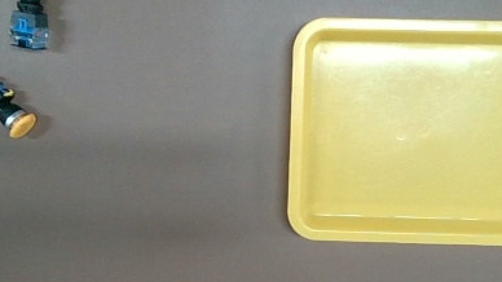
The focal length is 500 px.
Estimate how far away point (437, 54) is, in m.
0.592
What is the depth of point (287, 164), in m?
0.631
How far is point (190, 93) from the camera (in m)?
0.615
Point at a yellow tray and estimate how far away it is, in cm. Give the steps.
Location: (432, 131)
Edges: (434, 242), (440, 20)
Span in pixels = √((440 - 434)² + (242 - 20)²) = 222 px
True span ≈ 26.3 cm
Distance from the camera = focal length × true span / span in pixels = 500 × 26.3 / 222 = 59.2 cm
